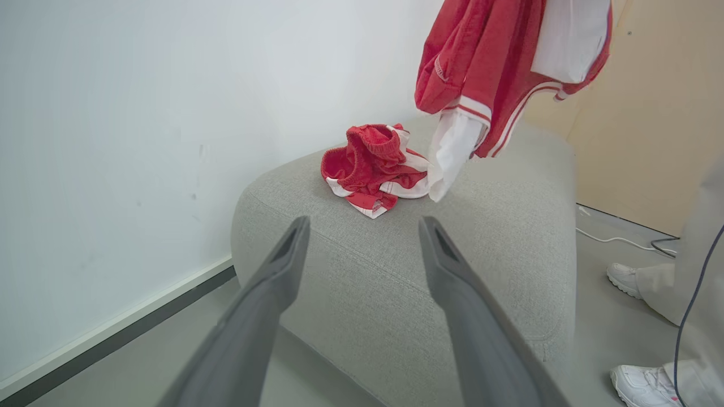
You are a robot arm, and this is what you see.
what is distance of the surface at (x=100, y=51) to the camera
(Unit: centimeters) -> 35.2 centimetres.
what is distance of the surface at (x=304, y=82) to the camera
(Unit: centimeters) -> 67.7 centimetres.
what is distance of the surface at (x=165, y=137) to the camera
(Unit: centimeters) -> 46.7 centimetres.
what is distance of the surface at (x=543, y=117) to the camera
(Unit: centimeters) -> 116.5 centimetres.
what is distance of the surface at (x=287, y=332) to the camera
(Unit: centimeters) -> 60.6 centimetres.
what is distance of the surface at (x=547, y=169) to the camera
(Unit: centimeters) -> 63.5 centimetres.
